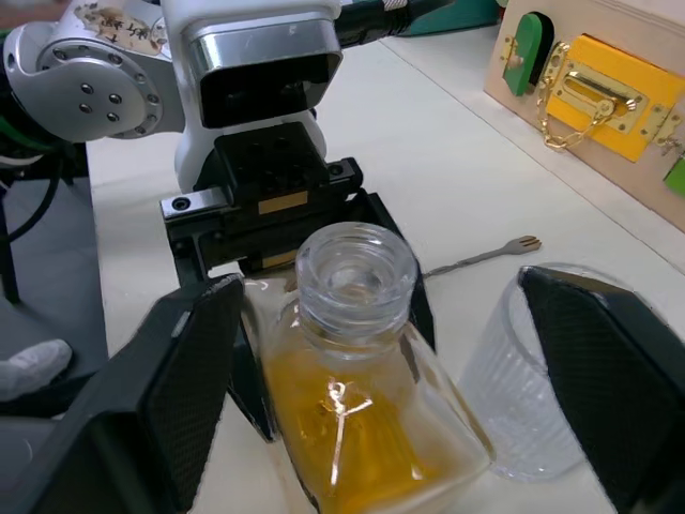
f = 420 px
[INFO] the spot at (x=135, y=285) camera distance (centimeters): 28.2
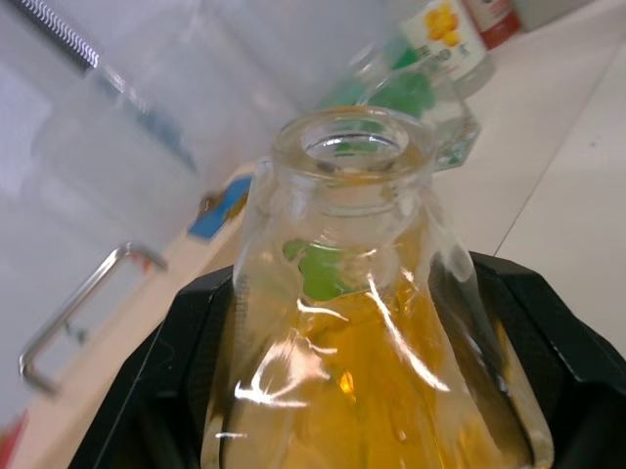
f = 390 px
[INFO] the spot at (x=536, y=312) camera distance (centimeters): 6.7
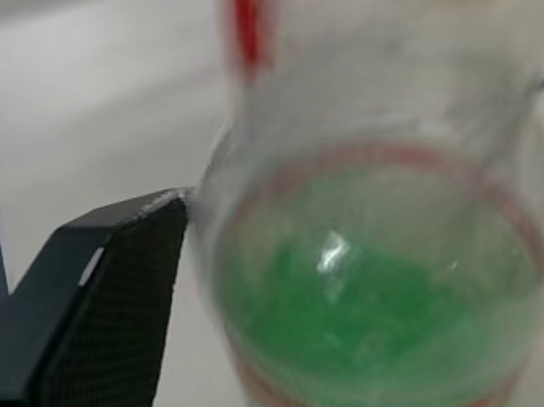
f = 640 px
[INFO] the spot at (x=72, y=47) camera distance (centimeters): 33.7
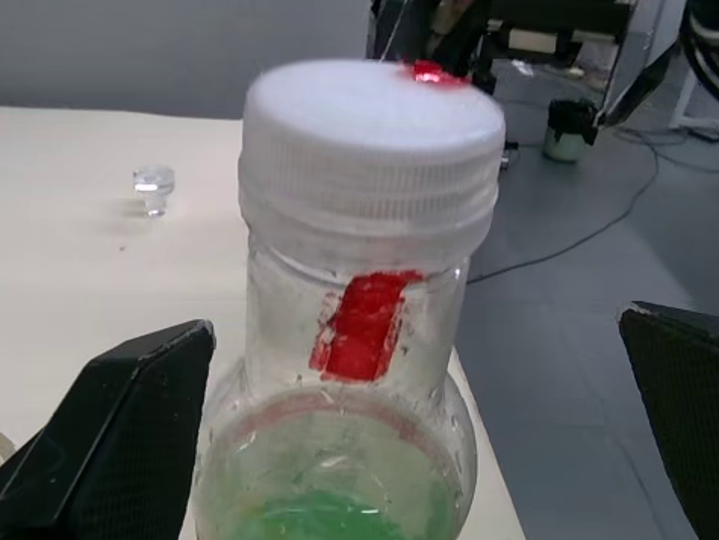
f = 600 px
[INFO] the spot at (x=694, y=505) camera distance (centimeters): 7.9
